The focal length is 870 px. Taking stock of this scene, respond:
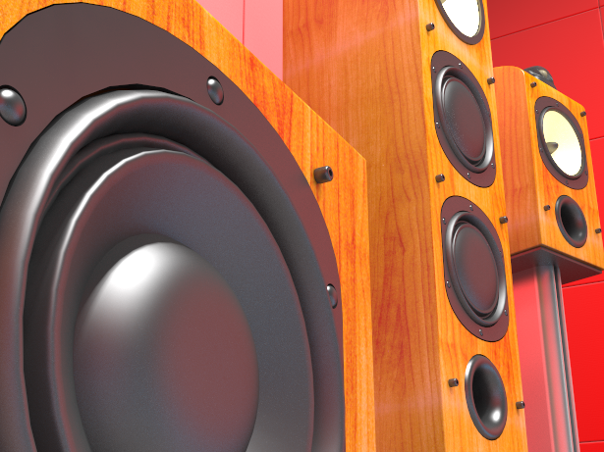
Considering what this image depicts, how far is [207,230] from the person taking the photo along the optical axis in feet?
1.38

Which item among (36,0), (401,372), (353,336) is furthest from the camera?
(401,372)

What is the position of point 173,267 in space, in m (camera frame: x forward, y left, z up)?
(0.37, 0.06, -0.02)

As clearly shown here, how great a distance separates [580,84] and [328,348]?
2.79m

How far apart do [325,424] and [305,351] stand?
0.04m

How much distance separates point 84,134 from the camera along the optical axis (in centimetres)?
32

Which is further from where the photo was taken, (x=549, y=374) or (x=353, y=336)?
(x=549, y=374)

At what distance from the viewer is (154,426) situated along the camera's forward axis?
1.11 ft

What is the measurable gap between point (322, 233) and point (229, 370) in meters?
0.14

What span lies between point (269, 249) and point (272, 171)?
1.6 inches

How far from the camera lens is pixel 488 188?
1166mm

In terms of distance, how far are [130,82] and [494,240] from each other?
83 cm

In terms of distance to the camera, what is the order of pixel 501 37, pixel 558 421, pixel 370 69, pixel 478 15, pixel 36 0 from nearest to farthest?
pixel 36 0 → pixel 370 69 → pixel 478 15 → pixel 558 421 → pixel 501 37

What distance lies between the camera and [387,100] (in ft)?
3.67

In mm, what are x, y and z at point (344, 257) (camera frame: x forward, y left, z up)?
(528, -26, -19)

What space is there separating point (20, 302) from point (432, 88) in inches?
35.0

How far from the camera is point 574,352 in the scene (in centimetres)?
274

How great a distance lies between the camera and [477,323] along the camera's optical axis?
41.1 inches

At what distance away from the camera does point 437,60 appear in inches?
44.8

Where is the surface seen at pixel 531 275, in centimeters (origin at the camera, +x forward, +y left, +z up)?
(159, -42, -9)

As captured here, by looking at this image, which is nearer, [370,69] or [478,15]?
[370,69]

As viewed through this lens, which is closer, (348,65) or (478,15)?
(348,65)

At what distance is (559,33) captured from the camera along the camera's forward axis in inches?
124
